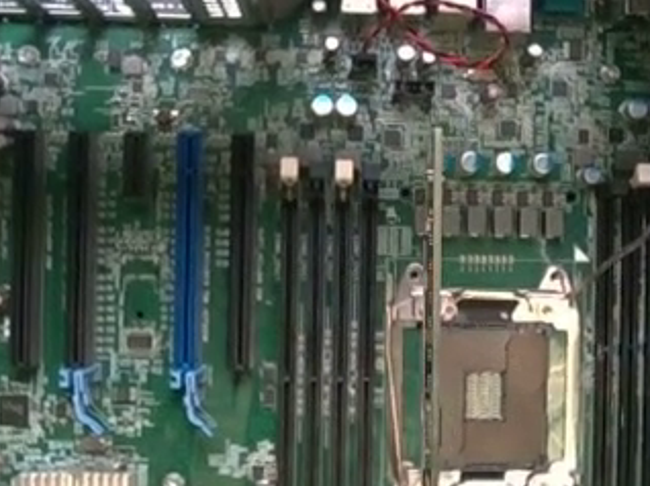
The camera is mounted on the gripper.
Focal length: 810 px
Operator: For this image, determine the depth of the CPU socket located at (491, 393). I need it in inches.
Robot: about 12.5 inches
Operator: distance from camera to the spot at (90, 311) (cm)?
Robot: about 31.5 centimetres
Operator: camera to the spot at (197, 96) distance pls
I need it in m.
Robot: about 0.320 metres
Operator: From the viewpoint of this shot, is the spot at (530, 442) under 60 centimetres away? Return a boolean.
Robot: true
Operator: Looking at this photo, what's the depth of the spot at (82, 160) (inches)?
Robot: about 12.3 inches
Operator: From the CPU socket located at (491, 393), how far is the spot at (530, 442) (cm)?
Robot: about 2.5 centimetres
